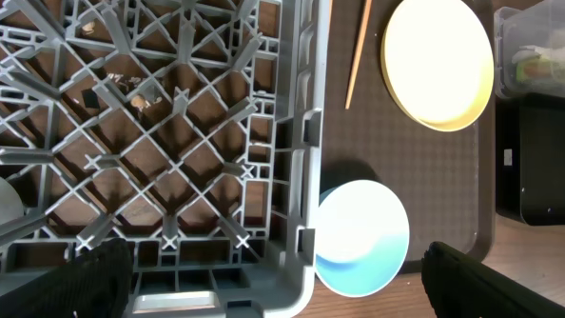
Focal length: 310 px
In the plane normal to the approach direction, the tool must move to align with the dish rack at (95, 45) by 16.3 cm to the left and 3.3 cm up.
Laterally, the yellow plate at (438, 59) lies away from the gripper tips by 21.7 cm to the right.
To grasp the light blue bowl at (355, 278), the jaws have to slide right.
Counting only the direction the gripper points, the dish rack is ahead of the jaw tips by 21.5 cm.
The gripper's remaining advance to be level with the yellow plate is 35.7 cm.
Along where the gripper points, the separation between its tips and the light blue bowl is 16.7 cm.
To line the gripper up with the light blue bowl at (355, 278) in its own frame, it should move 8.4 cm to the right and 20.3 cm down.
